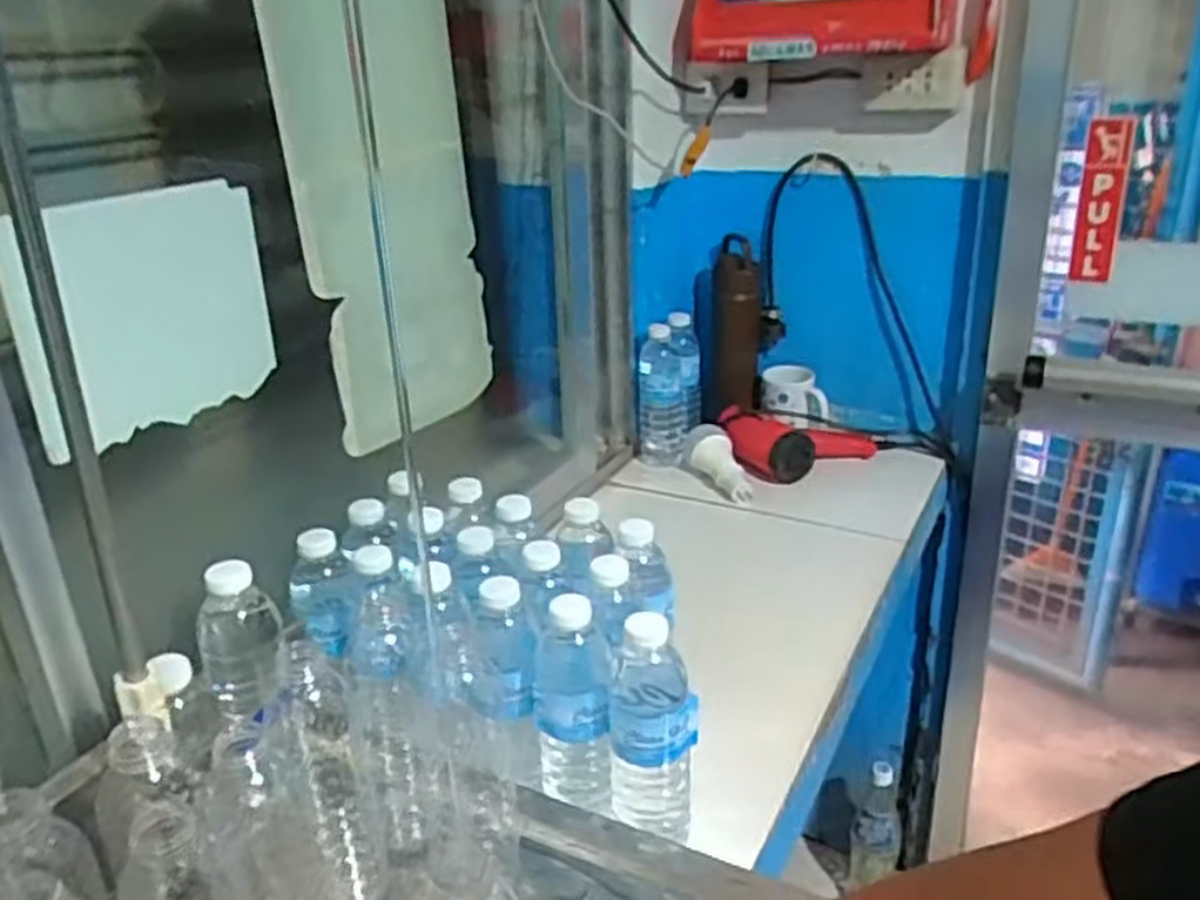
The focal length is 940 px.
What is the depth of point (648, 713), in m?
0.662
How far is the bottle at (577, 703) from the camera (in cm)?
71.1
